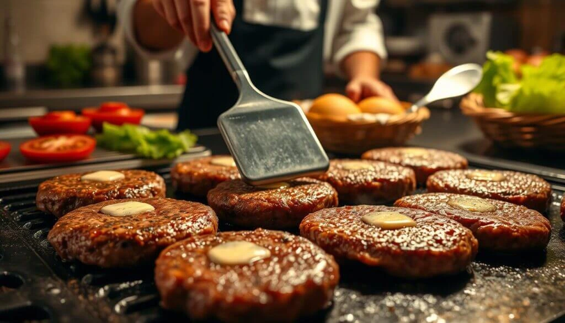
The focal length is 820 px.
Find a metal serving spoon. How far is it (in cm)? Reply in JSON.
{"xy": [448, 86], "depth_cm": 94.2}
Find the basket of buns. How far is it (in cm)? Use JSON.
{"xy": [361, 122], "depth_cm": 88.5}
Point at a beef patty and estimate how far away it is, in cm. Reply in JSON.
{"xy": [393, 244], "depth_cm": 60.1}
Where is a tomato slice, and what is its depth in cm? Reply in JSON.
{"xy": [58, 148], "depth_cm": 83.8}
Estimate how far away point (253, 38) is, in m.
1.107
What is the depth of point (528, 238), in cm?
63.3
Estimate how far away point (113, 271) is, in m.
0.607
